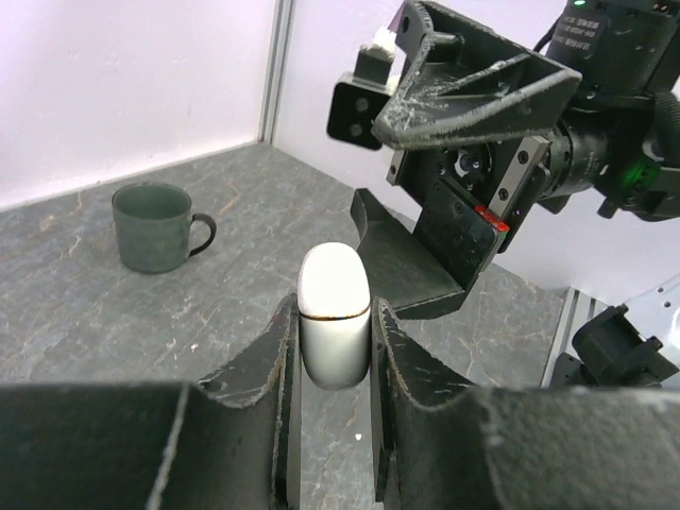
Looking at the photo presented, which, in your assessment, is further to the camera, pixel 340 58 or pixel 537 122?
pixel 340 58

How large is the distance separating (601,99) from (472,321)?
1.427 ft

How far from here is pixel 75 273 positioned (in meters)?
0.502

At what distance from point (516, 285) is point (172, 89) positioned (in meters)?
0.693

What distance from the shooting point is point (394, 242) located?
23.4 cm

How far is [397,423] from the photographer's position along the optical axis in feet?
0.255

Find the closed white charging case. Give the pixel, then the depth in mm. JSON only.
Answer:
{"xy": [334, 285], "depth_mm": 123}

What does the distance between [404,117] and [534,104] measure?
53 millimetres

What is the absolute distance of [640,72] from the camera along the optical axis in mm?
216

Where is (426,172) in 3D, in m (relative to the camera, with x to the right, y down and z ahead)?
(0.049, -0.051, 0.253)

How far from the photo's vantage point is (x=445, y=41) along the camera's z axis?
0.595 ft

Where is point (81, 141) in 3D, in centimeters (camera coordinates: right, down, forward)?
(-40.9, -17.7, 63.6)

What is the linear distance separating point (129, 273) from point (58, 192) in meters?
0.226

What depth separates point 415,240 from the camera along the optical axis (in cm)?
24.1

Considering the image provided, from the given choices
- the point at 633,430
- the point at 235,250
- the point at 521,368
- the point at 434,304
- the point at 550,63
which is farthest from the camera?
the point at 235,250

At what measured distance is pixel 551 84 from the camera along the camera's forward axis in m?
0.146

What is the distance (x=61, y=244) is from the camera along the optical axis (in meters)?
0.534

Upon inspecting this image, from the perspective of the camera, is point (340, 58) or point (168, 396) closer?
point (168, 396)
